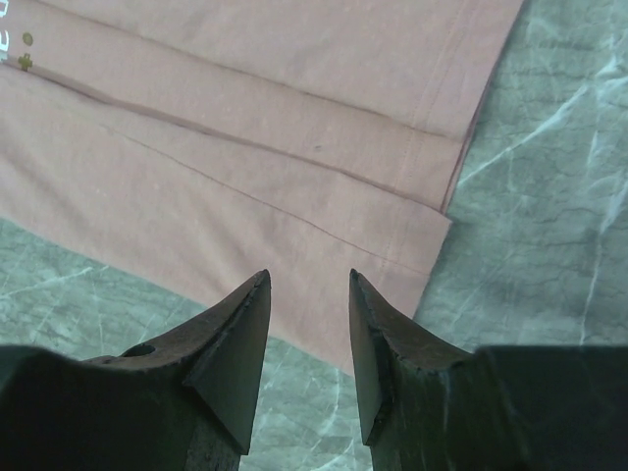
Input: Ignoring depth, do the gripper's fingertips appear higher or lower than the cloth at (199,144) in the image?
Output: lower
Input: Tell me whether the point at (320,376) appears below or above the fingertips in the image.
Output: below
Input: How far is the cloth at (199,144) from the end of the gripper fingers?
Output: about 12.5 cm
